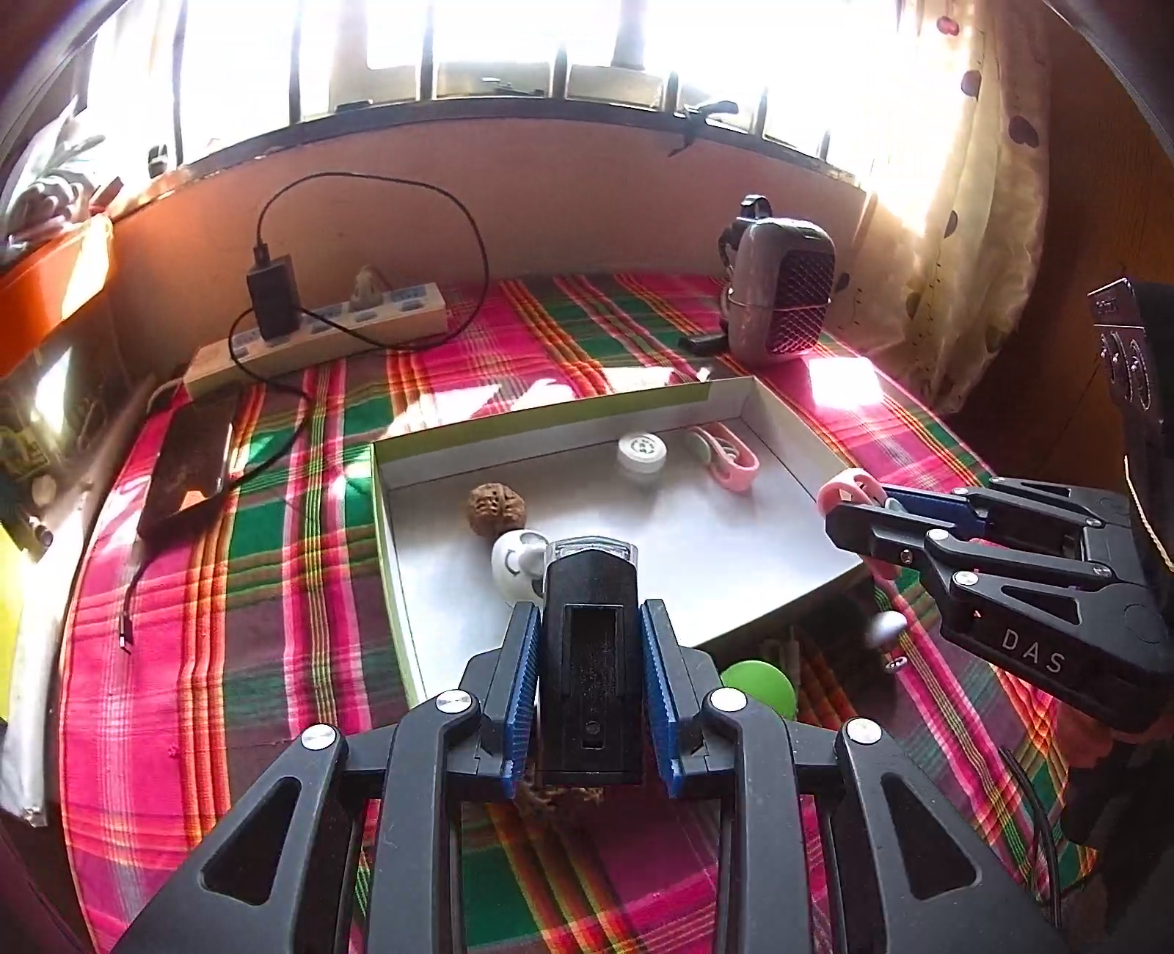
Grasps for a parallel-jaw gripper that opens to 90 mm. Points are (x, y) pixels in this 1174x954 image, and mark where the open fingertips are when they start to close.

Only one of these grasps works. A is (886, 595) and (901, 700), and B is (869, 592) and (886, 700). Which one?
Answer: B

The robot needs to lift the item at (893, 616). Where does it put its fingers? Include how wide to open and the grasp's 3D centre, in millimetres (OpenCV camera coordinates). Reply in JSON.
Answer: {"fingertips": [[863, 610], [880, 677]], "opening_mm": 39, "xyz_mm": [141, 71, 184]}

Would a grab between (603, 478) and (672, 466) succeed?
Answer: Yes

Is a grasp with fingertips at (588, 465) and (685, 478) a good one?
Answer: Yes

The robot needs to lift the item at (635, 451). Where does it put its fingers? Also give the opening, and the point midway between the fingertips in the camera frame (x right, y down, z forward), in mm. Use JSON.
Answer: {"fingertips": [[594, 466], [679, 476]], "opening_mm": 49, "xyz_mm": [29, -15, 254]}

